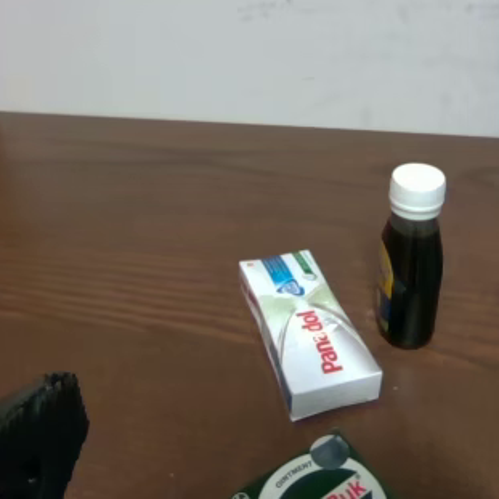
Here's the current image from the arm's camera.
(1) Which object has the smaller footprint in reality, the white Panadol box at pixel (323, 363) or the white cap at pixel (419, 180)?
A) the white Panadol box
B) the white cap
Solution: B)
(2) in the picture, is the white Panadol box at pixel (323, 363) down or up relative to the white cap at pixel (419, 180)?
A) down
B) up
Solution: A)
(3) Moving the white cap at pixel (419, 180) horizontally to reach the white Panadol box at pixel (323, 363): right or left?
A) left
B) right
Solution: A)
